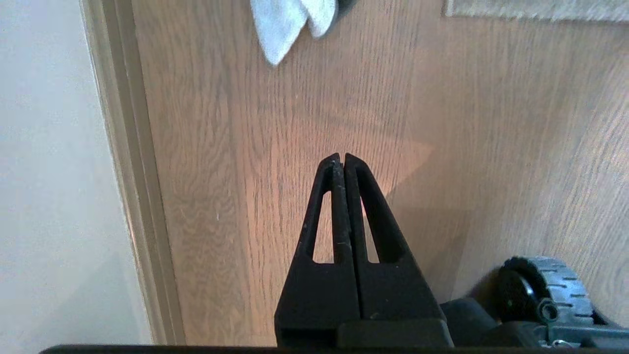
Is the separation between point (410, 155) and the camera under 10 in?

Nope

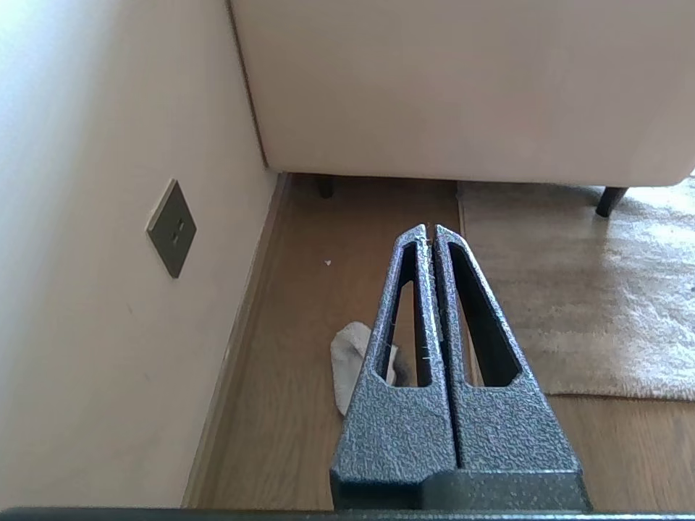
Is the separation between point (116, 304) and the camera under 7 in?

Nope

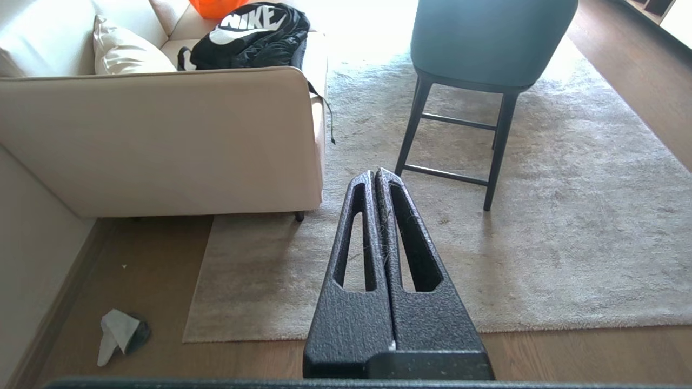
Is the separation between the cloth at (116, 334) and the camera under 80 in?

Yep

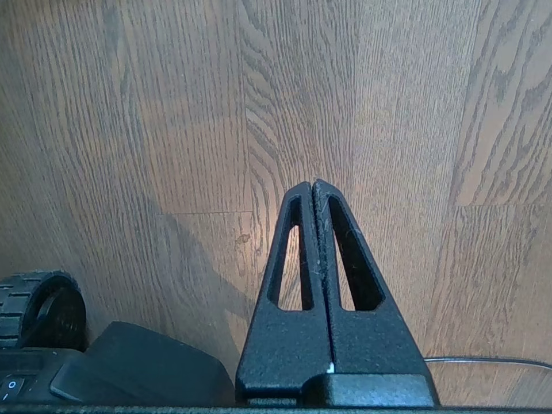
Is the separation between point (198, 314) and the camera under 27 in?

Yep

